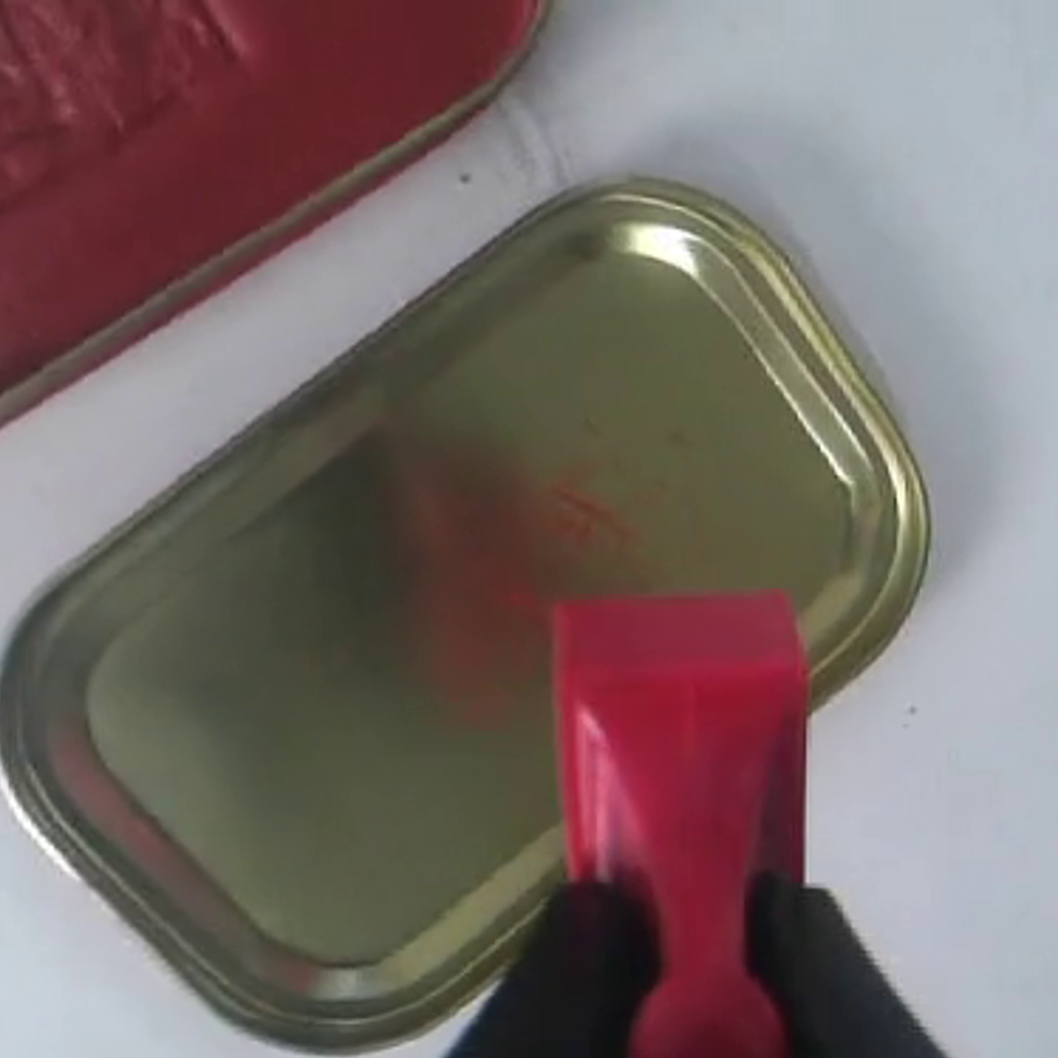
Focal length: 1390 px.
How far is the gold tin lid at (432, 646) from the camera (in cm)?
20.4
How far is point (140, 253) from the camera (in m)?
0.183
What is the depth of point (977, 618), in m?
0.235
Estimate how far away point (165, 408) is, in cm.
19.7
